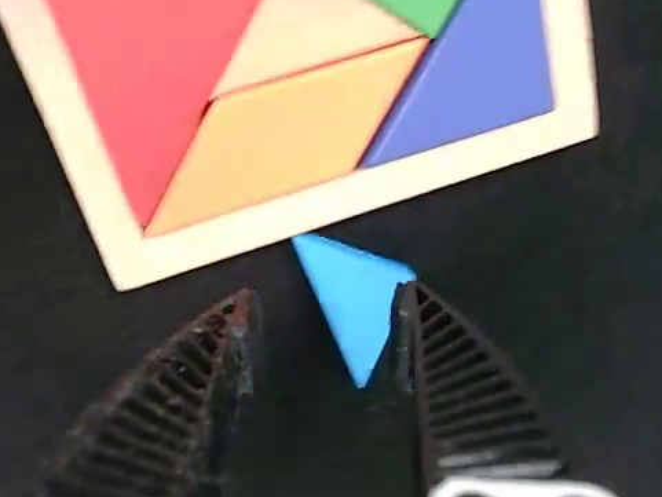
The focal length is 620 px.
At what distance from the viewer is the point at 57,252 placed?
0.480ft

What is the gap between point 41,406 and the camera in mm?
159

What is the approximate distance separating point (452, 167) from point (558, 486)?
0.088 meters

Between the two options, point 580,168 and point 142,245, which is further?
point 580,168

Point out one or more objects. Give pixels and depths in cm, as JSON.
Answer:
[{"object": "square wooden tray", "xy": [332, 203], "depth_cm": 15.0}, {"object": "light-blue triangle", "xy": [353, 292], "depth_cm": 16.2}, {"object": "big red triangle", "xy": [141, 30], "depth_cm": 12.8}, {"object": "dark-blue triangle", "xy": [470, 70], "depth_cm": 14.6}, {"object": "orange parallelogram", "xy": [284, 135], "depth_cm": 14.1}]

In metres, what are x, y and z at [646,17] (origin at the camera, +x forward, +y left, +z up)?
(0.161, -0.081, 0.059)

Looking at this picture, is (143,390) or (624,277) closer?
(143,390)

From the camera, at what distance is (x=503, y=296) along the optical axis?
0.593 ft

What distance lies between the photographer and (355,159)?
0.148 m

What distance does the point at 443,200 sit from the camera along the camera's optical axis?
16.5 centimetres

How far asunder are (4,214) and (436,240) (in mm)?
107

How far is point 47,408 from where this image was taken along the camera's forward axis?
160 mm

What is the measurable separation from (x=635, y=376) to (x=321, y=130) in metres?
0.134

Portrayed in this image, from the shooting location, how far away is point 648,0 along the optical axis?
160mm

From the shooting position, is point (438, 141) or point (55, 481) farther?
point (438, 141)

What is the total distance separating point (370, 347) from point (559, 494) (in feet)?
0.297

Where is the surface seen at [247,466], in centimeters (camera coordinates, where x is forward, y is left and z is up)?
(18.1, 2.4, -6.2)

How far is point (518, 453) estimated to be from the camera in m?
0.091
